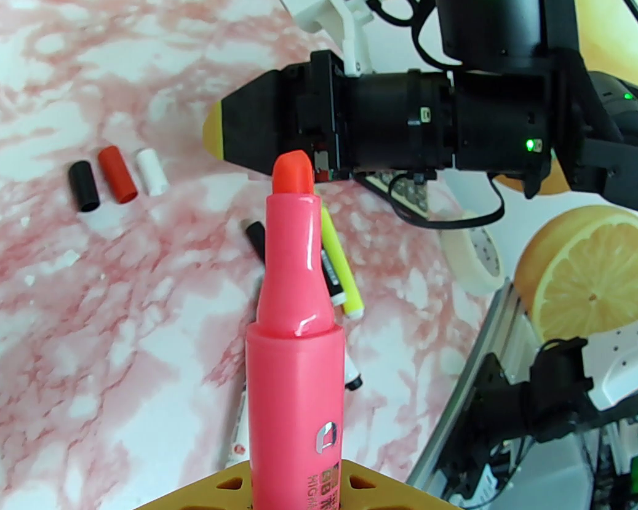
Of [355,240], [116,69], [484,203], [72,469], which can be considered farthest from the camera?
[484,203]

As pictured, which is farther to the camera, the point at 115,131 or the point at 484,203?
the point at 484,203

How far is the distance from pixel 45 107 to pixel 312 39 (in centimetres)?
42.0

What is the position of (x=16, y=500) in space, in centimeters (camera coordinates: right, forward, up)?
(-14.6, 13.1, -11.9)

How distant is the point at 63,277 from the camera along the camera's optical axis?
0.202 metres

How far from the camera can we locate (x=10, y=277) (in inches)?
7.02

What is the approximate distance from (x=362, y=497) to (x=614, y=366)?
0.336 meters

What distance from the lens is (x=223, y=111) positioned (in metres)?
0.218

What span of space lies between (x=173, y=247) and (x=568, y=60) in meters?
0.255

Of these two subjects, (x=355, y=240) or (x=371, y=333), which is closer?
(x=371, y=333)

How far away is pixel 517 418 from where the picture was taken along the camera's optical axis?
367 millimetres

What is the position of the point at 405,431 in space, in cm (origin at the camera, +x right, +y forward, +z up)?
(7.7, 33.5, -15.3)

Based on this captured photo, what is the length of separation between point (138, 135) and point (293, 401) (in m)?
0.280

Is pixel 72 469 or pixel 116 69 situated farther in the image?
pixel 116 69

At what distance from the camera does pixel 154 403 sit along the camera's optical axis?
0.209 m

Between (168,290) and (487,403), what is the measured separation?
13.71 inches

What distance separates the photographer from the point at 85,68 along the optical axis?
265 millimetres

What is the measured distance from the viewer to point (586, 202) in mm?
543

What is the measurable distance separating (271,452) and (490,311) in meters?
0.559

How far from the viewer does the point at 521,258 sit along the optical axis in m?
0.641

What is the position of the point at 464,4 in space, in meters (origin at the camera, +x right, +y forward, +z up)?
(0.066, 0.150, 0.112)

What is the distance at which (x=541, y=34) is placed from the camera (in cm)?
14.8

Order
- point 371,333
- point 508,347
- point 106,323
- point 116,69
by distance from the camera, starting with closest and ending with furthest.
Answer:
point 106,323 < point 116,69 < point 371,333 < point 508,347
